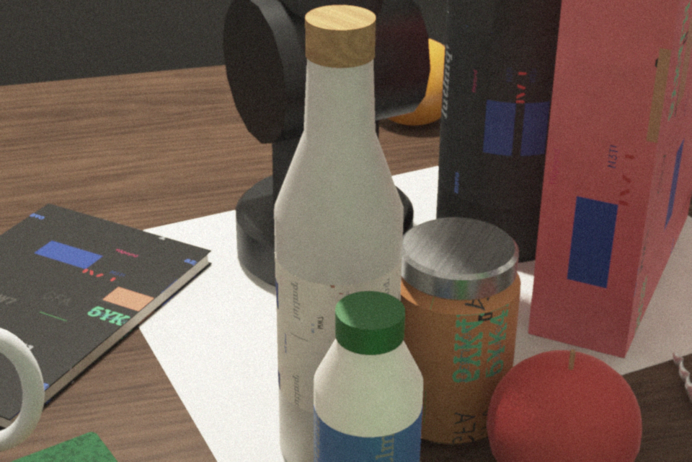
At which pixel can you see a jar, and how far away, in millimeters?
(459, 320), 591 millimeters

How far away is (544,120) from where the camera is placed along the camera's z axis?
74.5 cm

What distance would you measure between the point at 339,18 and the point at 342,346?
0.139 meters

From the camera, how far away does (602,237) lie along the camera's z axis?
0.673 m

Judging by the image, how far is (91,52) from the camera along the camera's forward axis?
3.423 meters

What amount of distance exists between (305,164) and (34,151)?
1.444 feet

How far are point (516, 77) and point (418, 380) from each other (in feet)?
0.842

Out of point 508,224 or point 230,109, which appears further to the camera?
point 230,109

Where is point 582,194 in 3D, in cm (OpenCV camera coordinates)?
(12.9, -2.0, 66.6)

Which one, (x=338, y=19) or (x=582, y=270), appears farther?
(x=582, y=270)

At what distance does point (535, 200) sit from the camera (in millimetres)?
772

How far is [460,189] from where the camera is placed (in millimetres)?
782

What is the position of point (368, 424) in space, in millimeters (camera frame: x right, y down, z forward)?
(10, 83, 526)

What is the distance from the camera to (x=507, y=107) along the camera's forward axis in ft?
2.424

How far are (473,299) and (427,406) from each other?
0.068 meters

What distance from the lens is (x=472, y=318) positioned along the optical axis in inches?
23.25

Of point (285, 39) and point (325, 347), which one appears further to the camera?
point (285, 39)

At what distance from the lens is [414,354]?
61.0 centimetres
